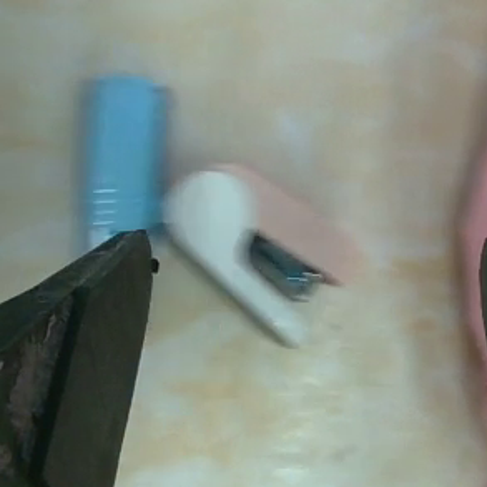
With the stapler near <260, 255> as the reference, is the blue stick near <123, 155> down or up on screen?
up

Does the blue stick near <123, 155> have to move left or right to be centred horizontally in the picture?
right

Which side of the image would the blue stick near <123, 155> move toward on its way to the stapler near <260, 255>, the left or the right?
right

With fingers that open to 8 cm, is the stapler near <260, 255> narrow enough for the gripper to close around it? Write 1 for yes and 0 for no.
1

